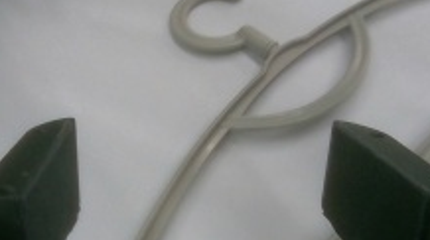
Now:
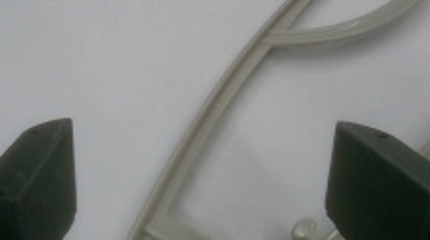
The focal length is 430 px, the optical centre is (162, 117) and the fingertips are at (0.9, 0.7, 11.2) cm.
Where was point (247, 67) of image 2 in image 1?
[210, 145]
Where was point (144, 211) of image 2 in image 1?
out of view
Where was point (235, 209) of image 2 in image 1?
out of view
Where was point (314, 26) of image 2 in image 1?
[265, 113]
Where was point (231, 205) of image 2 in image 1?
out of view
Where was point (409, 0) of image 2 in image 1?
[341, 94]
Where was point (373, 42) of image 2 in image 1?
[313, 128]
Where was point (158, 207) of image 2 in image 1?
out of view
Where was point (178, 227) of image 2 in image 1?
out of view
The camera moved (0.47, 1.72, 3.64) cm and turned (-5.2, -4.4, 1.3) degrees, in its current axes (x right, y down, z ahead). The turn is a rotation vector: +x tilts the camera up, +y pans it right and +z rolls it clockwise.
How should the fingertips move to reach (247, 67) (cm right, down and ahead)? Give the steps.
Match in image 1: (210, 145)
Lens distortion: small
With the camera's turn undone = (210, 145) rotated by (5.2, 4.4, -1.3) degrees = (244, 105)
Disparity in y = 105 - 67 = 38 px
Pixels from centre = 105 - 117 = -12 px
Depth = (focal length * move down - pixels from centre * move ahead) / disparity = (430 * 1.72 - (-12) * 3.64) / 38 = (739.6 - (-43.68)) / 38 = 783.28 / 38 = 20.6 cm
Right of the camera = (x - centre x) * depth / focal length = (247 - 162) * 20.6 / 430 = 4.1 cm
Down from the camera = (y - centre y) * depth / focal length = (67 - 117) * 20.6 / 430 = -2.4 cm
Offset = (right, down, depth) - fingertips = (4.1, -2.4, 20.6) - (0.9, 0.7, 11.2) = (3.2, -3.1, 9.4) cm
Would the fingertips close on that exact spot? no
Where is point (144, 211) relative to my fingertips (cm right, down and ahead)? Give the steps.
Match in image 1: out of view, so can't triangulate
Depth by eye ~ 17.3 cm
Right of the camera = (x - centre x) * depth / focal length = (144 - 162) * 17.3 / 430 = -0.7 cm
Down from the camera = (y - centre y) * depth / focal length = (211 - 117) * 17.3 / 430 = 3.8 cm
Offset = (right, down, depth) - fingertips = (-0.7, 3.8, 17.3) - (0.9, 0.7, 11.2) = (-1.6, 3.1, 6.1) cm
Would the fingertips close on that exact spot? no
